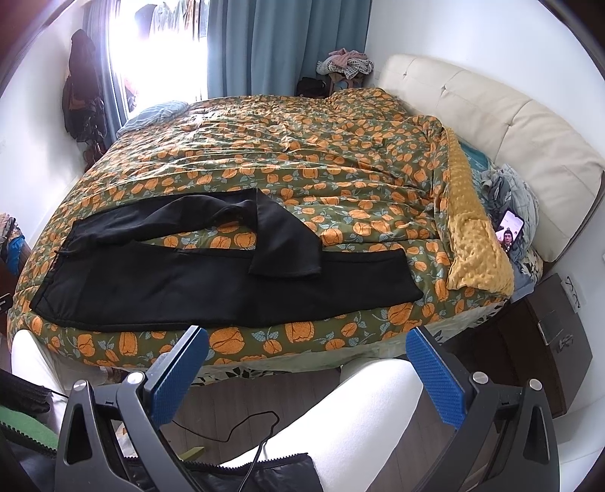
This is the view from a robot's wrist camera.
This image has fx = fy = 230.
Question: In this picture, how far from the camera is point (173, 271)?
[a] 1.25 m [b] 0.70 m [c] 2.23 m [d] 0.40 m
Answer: [d] 0.40 m

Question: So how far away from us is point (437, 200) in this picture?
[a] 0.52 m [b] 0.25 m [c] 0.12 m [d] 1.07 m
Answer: [a] 0.52 m

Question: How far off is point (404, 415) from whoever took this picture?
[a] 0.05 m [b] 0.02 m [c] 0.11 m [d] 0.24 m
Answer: [d] 0.24 m

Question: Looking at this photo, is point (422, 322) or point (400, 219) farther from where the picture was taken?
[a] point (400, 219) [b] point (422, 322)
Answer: [a] point (400, 219)

